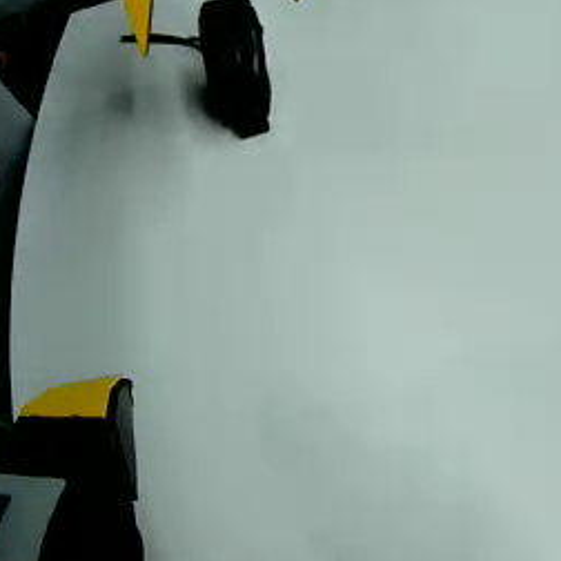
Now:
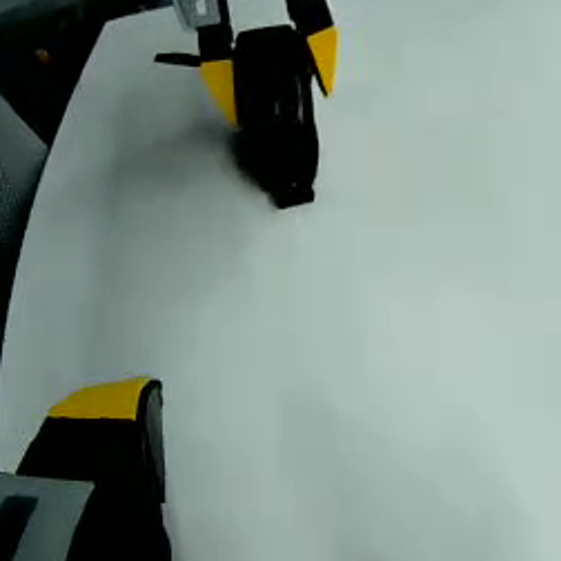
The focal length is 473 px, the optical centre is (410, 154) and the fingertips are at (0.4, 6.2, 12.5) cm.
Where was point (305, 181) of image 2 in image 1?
[261, 114]
